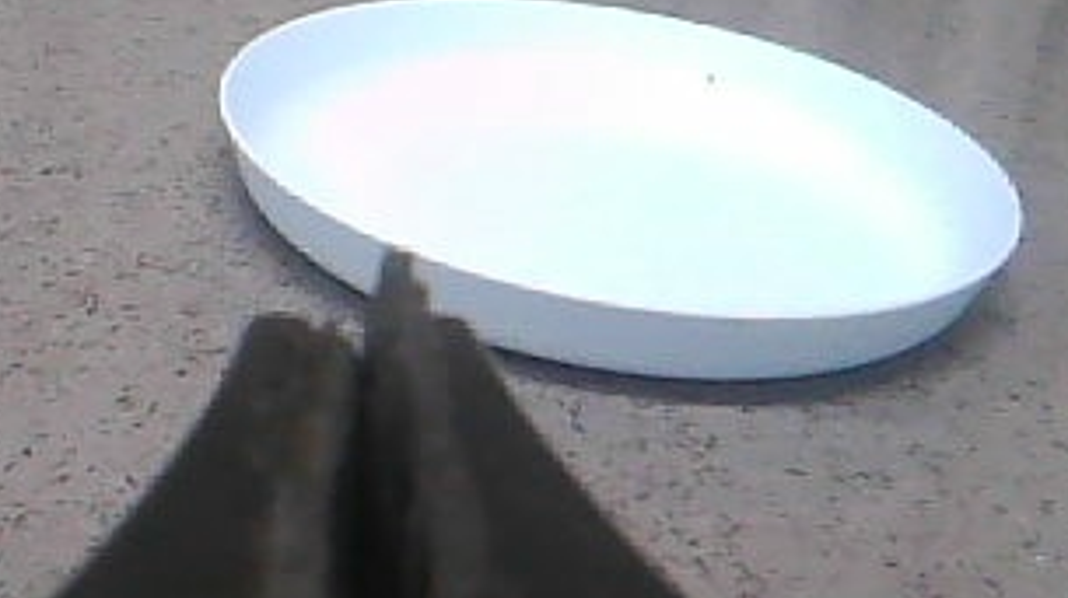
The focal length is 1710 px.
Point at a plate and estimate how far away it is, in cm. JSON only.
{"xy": [618, 187], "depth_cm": 42.2}
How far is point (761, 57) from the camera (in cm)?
47.6
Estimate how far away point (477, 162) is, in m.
0.427
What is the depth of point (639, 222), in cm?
40.5
